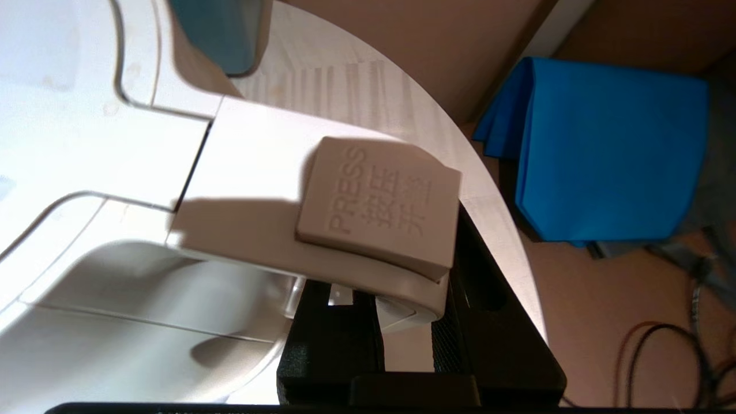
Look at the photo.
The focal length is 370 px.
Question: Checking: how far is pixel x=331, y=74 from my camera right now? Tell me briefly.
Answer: In camera coordinates, pixel x=331, y=74 has a depth of 287 millimeters.

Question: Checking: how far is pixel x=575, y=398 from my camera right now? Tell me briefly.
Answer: In camera coordinates, pixel x=575, y=398 has a depth of 494 millimeters.

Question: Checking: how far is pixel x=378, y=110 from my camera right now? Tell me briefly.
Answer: In camera coordinates, pixel x=378, y=110 has a depth of 277 millimeters.

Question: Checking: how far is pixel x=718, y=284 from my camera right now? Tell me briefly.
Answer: In camera coordinates, pixel x=718, y=284 has a depth of 545 millimeters.

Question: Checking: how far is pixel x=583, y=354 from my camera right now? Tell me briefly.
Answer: In camera coordinates, pixel x=583, y=354 has a depth of 512 millimeters.

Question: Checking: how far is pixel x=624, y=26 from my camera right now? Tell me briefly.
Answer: In camera coordinates, pixel x=624, y=26 has a depth of 471 millimeters.

